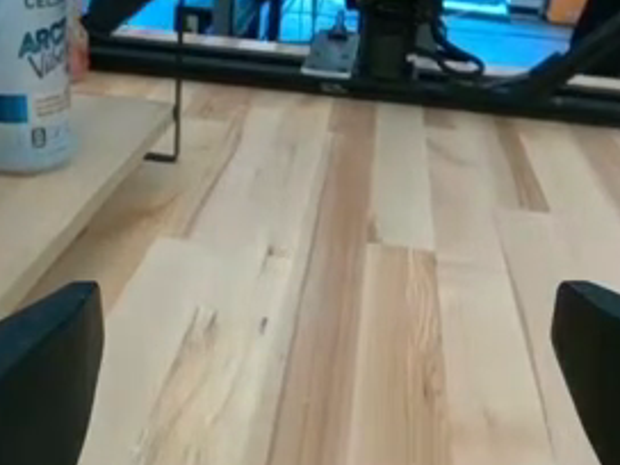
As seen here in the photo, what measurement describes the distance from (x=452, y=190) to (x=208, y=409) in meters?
0.311

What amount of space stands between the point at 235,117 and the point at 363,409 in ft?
1.292

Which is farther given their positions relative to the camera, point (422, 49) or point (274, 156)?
point (422, 49)

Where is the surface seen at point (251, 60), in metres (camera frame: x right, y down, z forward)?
(-0.065, -0.189, 0.797)

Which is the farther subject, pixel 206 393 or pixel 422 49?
pixel 422 49

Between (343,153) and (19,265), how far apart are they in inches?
13.26

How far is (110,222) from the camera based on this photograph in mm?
480

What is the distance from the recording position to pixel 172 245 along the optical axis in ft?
1.512

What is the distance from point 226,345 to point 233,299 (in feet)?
0.136

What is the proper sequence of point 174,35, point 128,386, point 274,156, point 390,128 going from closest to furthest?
point 128,386
point 274,156
point 390,128
point 174,35

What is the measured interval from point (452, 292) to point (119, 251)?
0.660 ft

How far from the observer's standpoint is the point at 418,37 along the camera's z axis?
2.523 feet

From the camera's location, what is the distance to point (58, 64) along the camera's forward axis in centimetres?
40.6

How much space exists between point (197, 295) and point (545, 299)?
0.205 metres

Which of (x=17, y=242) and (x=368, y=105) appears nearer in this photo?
(x=17, y=242)

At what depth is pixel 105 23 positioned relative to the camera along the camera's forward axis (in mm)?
409

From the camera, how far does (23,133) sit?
41.0 cm

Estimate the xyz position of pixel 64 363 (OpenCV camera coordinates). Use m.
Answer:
(-0.030, 0.016, 0.090)

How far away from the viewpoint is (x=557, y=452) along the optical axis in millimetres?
334

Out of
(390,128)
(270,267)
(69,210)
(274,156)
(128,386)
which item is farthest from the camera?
(390,128)

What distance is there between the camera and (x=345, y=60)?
786 millimetres

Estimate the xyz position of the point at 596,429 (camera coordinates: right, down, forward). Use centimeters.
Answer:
(3.7, 2.6, 10.0)

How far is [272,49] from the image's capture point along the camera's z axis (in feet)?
2.748
